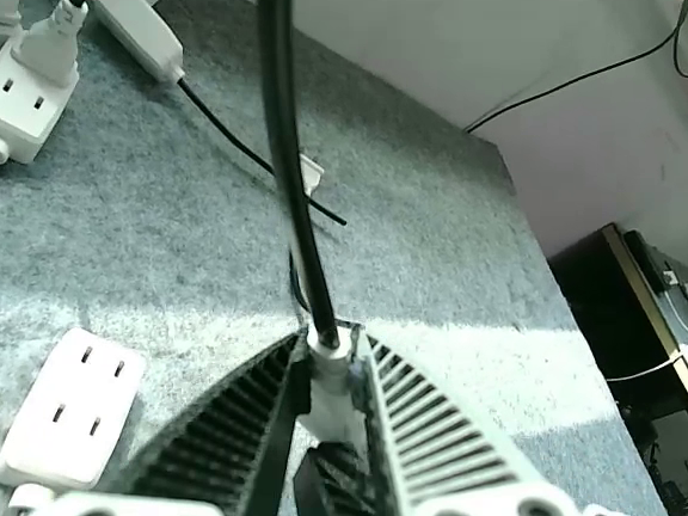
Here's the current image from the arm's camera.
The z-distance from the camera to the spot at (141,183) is 10 inches.
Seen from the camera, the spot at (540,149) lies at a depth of 30 inches.
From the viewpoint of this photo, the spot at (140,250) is 10 inches away.
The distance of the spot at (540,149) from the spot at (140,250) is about 25 inches.
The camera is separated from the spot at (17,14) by 9 inches.
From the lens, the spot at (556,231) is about 41 inches away.
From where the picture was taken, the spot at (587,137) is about 30 inches away.
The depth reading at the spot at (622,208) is 40 inches.
